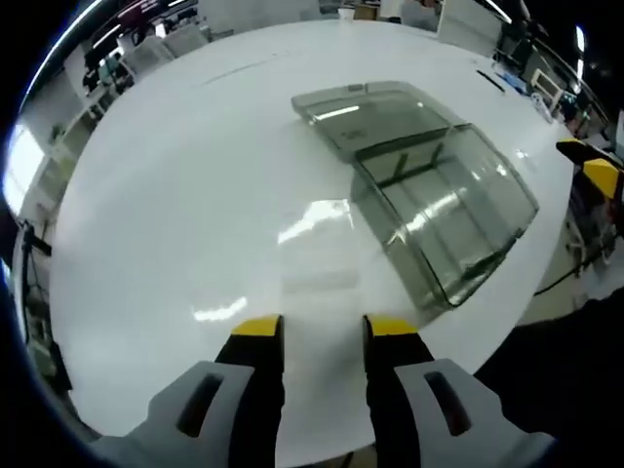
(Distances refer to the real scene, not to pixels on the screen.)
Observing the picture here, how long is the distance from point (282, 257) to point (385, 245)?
80mm

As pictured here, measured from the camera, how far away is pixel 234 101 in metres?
0.25

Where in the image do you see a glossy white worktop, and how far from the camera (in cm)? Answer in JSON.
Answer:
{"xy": [175, 195], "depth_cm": 18.2}

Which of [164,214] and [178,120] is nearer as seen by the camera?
[164,214]

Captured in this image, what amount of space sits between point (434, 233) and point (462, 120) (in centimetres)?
22.7

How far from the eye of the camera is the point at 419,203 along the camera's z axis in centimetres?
17.1

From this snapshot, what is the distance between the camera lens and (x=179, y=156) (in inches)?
8.19

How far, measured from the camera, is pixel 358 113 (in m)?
0.19

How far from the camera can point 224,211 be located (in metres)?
0.17

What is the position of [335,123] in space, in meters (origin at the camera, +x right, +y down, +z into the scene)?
(0.014, -0.096, 0.176)

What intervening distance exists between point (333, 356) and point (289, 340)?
3.3 cm

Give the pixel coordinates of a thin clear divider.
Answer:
(414, 174)

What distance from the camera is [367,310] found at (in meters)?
0.14

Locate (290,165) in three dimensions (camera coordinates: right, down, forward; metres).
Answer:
(-0.029, -0.059, 0.192)

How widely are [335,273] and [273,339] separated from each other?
75 mm

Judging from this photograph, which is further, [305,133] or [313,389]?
[305,133]

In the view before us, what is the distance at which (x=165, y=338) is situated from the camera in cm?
12.1

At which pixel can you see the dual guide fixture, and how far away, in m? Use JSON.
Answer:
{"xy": [444, 219], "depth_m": 0.164}

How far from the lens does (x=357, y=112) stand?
189 mm

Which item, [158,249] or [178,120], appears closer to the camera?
[158,249]
